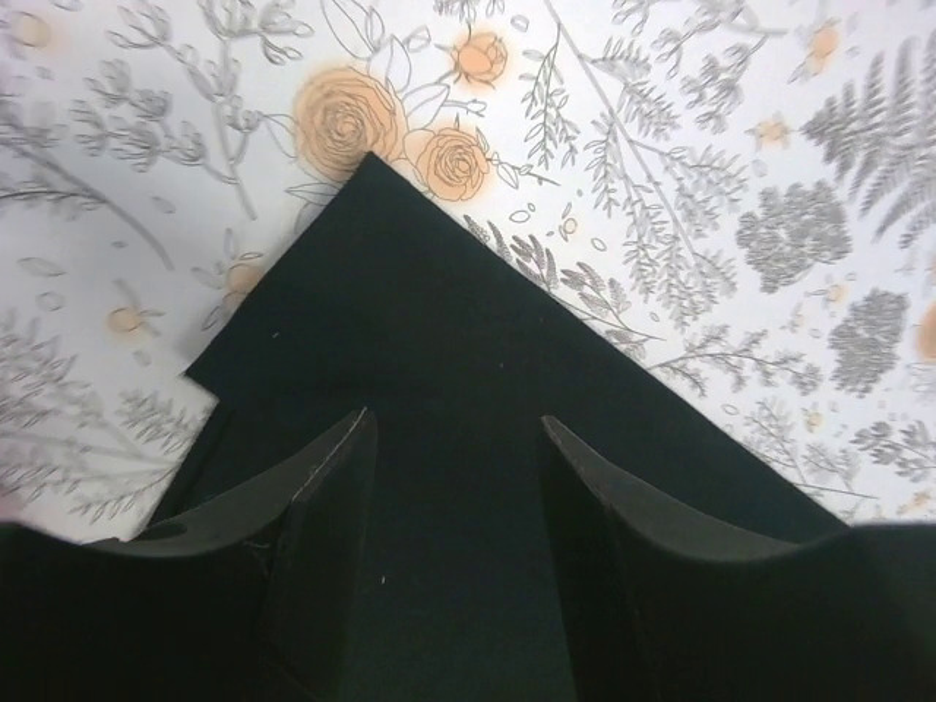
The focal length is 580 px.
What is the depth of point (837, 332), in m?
0.305
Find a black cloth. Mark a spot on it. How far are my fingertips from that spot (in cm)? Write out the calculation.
Where the fingertips would meet: pixel (451, 425), depth ≈ 14.9 cm
Black cloth: pixel (388, 310), depth ≈ 22.4 cm
Forward = object depth - fingertip depth = 22.4 - 14.9 = 7.5 cm
Right of the fingertips ≈ -2.5 cm
Down from the fingertips ≈ -3.6 cm
Straight-line distance = √(forward² + right² + down²) = √(7.5² + (-2.5)² + (-3.6)²) = 8.7 cm
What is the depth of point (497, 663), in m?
0.293
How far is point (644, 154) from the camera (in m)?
0.241
